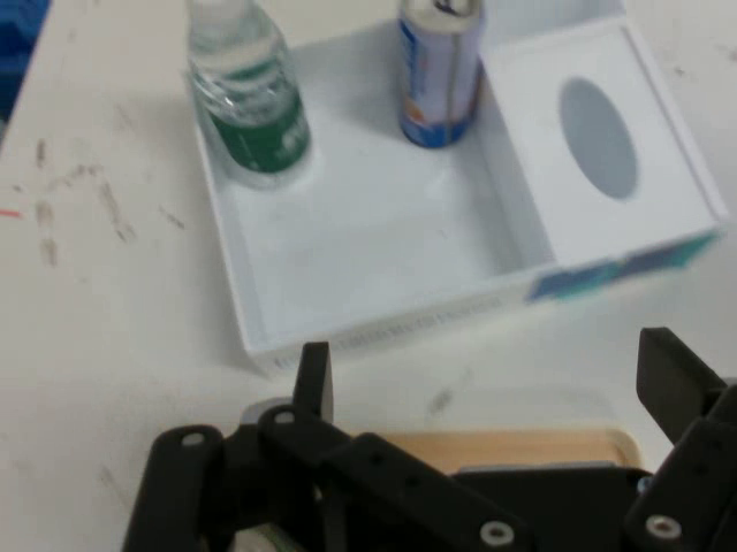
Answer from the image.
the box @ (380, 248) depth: 19.7 inches
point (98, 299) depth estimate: 19.7 inches
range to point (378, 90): 21.2 inches
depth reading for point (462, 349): 18.8 inches
